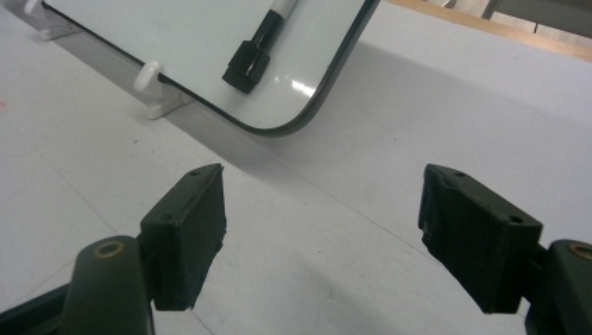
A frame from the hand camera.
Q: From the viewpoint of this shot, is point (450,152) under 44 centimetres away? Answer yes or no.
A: Yes.
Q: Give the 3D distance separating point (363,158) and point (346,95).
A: approx 70 millimetres
